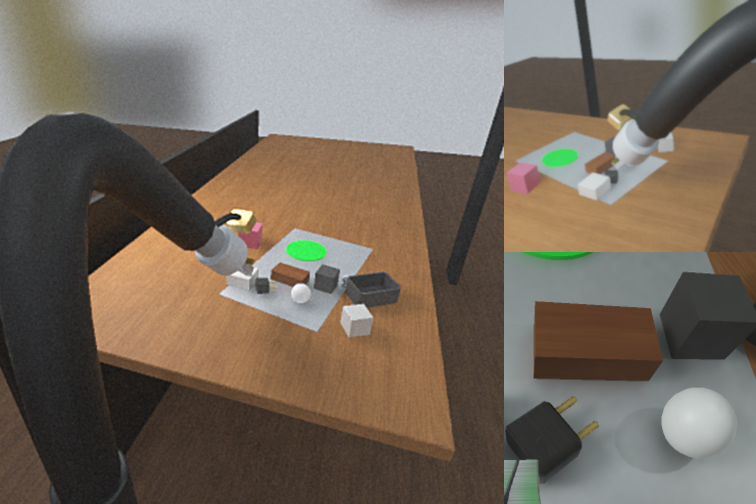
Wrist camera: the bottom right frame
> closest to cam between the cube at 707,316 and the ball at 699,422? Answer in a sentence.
The ball is in front.
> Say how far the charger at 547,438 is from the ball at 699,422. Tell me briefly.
About 7.8 centimetres, straight-line.
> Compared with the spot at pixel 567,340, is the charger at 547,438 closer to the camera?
yep
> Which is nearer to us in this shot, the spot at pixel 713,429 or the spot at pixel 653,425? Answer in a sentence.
The spot at pixel 713,429 is the nearer one.
